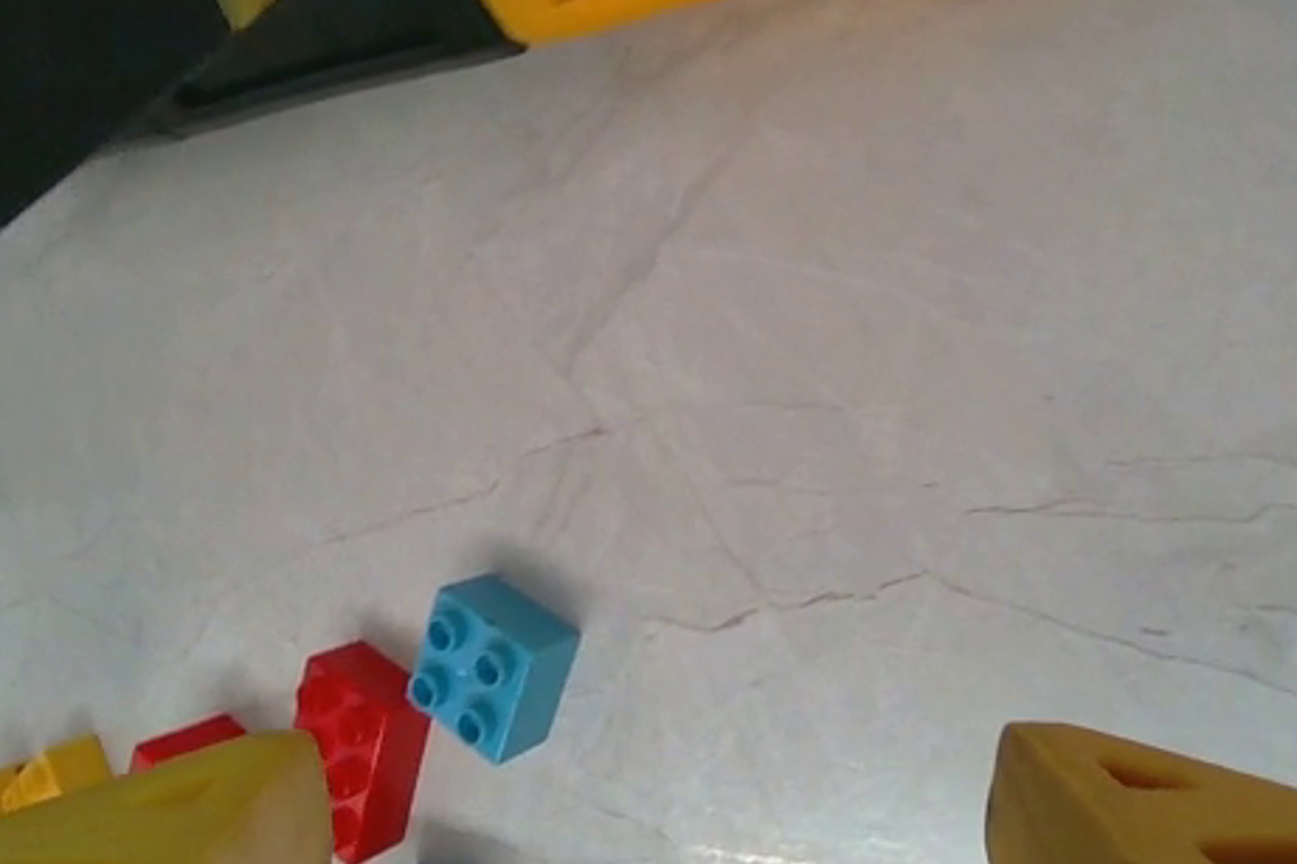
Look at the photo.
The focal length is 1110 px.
Measure the width of the small blue plastic brick seen at (496, 657) from the image. Report lengths in cm. -> 3.5
Can you tell how far the small blue plastic brick seen at (496, 657) is from the camera, in cm? -> 25.3
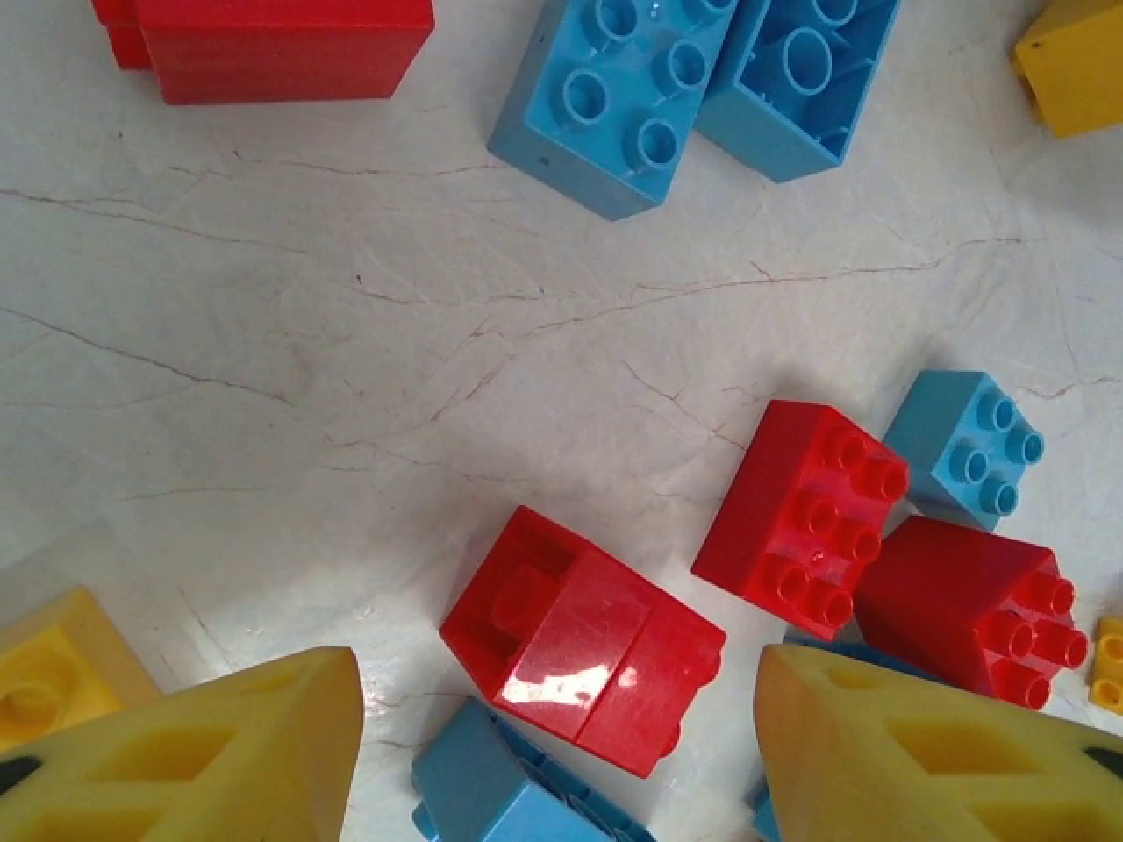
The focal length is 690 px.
Measure the width of the small blue brick seen at (960, 434) from the image. Report lengths in cm. -> 3.6
Can you tell how far the small blue brick seen at (960, 434) is from the camera, in cm? -> 17.4
